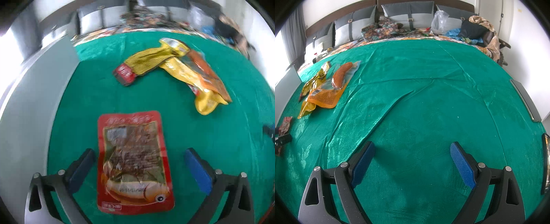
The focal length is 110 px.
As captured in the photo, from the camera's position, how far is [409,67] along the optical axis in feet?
0.77

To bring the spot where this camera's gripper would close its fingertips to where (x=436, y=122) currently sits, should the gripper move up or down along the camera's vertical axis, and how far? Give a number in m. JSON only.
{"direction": "up", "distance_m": 0.025}

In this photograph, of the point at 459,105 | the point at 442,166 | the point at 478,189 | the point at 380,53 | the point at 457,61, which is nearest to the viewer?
the point at 478,189

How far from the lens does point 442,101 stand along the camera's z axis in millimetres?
165

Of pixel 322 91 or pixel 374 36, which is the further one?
pixel 374 36

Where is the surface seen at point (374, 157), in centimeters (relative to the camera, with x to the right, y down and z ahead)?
(-4.3, 5.1, 11.3)

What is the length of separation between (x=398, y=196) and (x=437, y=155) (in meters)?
0.07

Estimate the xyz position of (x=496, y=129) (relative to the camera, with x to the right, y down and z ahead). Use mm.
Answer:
(137, 25, 129)

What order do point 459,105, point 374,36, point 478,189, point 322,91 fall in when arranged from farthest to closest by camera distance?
point 374,36, point 322,91, point 459,105, point 478,189

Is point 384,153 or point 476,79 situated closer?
point 384,153

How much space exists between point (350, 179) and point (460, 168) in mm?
92

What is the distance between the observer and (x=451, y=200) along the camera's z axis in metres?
0.08

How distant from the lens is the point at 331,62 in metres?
0.33

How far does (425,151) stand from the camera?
11.8 cm

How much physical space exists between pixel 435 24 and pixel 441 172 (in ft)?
4.25

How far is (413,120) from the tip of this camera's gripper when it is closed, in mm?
31

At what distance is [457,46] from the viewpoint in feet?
1.24

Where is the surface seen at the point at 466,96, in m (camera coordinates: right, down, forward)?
(0.102, -0.033, 0.173)

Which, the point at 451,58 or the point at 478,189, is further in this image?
the point at 451,58

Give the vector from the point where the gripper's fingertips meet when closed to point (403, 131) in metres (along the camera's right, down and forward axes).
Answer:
(-0.010, -0.014, 0.005)

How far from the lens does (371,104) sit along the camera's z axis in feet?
0.54

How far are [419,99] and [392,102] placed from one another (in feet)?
0.14

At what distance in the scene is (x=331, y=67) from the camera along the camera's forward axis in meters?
0.29

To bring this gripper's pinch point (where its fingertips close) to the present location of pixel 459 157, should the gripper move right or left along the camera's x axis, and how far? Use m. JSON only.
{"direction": "right", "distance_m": 0.045}

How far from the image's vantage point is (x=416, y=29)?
823 mm

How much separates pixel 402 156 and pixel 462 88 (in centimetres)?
16.4

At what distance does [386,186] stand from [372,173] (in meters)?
0.02
